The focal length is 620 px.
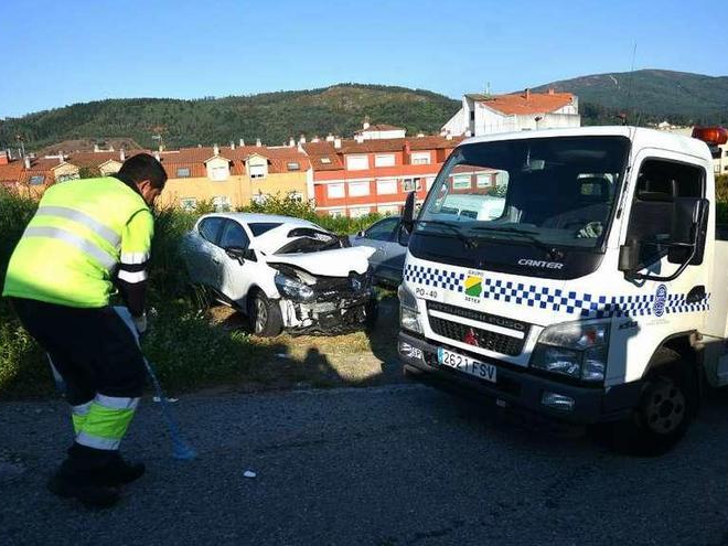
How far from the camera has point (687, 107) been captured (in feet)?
26.0

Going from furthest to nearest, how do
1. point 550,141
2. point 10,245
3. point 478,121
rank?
point 478,121 > point 10,245 > point 550,141

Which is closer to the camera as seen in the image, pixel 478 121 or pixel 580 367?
pixel 580 367

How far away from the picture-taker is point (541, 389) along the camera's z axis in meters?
4.11

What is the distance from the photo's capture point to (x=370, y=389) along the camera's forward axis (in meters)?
6.23

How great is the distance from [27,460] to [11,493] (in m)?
0.47

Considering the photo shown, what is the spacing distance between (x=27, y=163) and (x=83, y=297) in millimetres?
57318

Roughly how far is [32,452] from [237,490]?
1.52 metres

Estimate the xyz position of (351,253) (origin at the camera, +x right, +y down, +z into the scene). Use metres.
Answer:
(-0.17, -0.27, 8.58)

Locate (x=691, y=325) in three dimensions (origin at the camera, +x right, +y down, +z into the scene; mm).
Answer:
(2441, 395, 4644)

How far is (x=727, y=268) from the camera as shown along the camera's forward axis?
4836 mm

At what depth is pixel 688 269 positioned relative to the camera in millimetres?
4515

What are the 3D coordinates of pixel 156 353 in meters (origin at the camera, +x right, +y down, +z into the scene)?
(-2.03, 0.79, 6.07)

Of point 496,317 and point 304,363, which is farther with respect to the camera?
point 304,363

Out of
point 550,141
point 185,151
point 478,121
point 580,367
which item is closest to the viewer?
point 580,367

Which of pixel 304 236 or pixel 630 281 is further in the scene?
pixel 304 236

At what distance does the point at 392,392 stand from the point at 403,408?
569 millimetres

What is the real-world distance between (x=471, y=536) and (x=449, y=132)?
77.0 m

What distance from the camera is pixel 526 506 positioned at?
392 cm

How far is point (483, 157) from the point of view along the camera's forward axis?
526 centimetres

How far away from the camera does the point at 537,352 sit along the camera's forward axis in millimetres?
4172

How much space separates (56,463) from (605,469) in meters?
3.78

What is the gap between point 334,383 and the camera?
21.4 ft
